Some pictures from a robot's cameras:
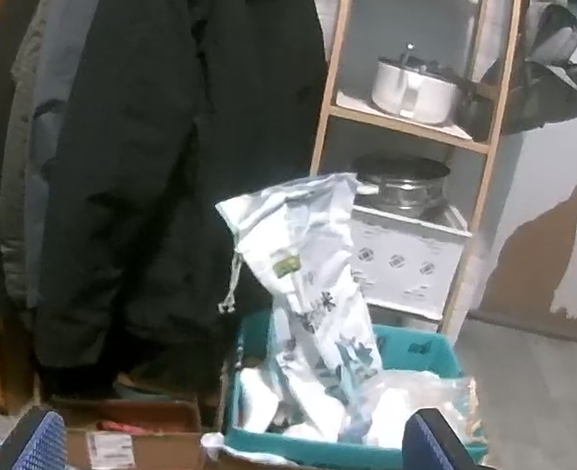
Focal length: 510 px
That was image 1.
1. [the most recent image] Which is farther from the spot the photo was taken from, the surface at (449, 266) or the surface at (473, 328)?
the surface at (473, 328)
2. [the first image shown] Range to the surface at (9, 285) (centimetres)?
68.0 centimeters
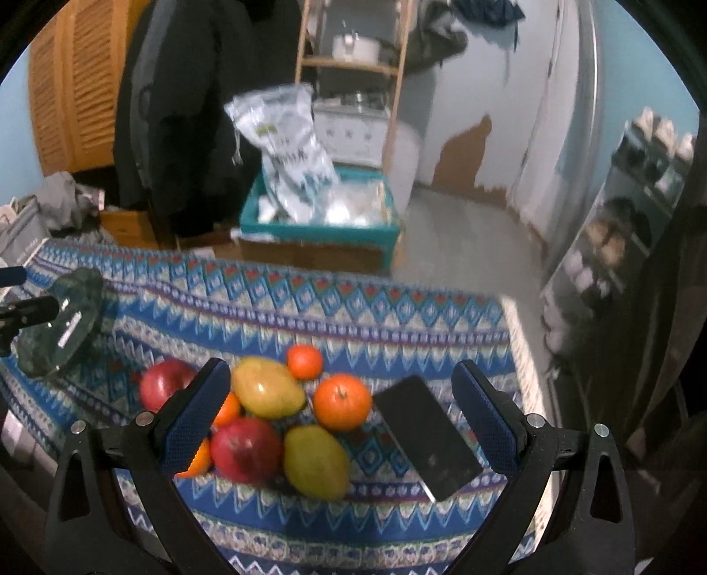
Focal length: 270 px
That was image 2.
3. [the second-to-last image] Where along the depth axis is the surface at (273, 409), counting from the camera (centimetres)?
67.2 centimeters
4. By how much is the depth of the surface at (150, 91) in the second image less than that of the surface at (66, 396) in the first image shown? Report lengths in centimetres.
43.8 centimeters
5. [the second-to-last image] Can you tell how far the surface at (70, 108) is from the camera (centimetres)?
59.0 centimeters
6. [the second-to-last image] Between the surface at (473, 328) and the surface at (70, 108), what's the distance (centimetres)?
152.8 centimeters
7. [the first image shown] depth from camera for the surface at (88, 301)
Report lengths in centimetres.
65.2 centimeters
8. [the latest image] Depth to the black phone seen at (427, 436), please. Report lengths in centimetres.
26.7 centimeters
